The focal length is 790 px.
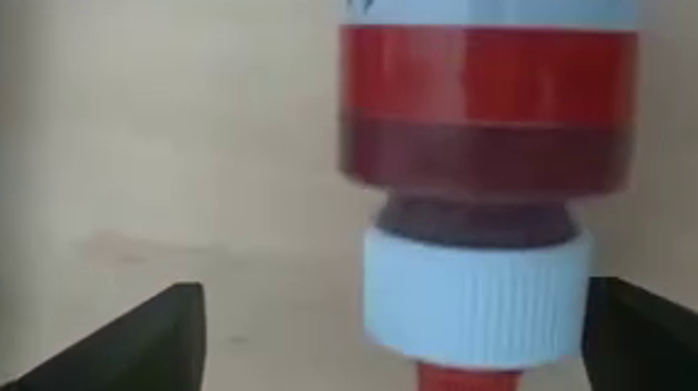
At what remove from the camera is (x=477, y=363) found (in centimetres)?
9.5

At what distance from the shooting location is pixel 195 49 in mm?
123

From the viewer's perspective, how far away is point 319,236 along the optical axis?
0.126 m

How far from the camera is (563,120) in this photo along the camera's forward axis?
3.38 inches

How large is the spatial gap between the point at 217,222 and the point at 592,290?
0.193ft

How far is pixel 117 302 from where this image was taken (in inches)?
5.26

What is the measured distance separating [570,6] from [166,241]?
0.251 feet

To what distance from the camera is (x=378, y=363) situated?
0.128 meters

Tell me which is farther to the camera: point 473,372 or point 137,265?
point 137,265

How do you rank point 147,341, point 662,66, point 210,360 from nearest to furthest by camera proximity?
point 147,341 < point 662,66 < point 210,360

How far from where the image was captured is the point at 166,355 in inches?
3.38

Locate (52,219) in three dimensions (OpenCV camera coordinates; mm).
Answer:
(-51, 4, 133)

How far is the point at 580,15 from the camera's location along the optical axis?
84mm

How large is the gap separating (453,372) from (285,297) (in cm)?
3.8

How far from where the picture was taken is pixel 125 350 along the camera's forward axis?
8.1 centimetres

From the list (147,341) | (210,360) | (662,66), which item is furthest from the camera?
(210,360)

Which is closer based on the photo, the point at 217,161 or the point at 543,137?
the point at 543,137

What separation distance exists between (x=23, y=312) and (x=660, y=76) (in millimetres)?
111

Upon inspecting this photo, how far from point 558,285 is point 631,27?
0.031 metres

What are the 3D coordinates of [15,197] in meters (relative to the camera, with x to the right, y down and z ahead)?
(-0.057, 0.000, 0.133)

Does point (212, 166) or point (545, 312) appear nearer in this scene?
point (545, 312)

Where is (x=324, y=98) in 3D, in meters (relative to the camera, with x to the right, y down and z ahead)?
(-0.004, -0.015, 0.121)
